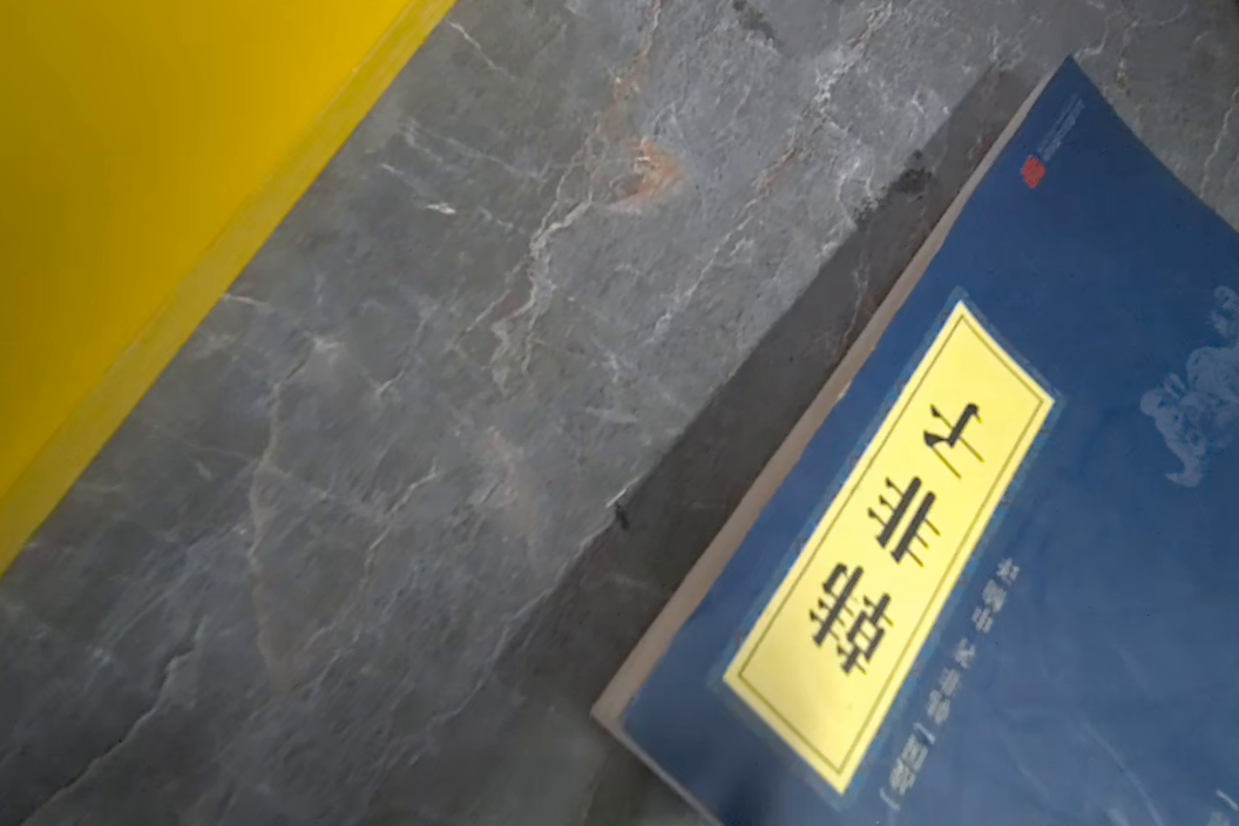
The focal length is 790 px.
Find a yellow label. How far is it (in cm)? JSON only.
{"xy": [826, 659], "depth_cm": 14.0}
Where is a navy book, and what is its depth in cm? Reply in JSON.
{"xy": [1030, 601], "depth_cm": 15.8}
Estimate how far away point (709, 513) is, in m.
0.165
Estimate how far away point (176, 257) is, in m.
0.150
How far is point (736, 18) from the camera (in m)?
0.203
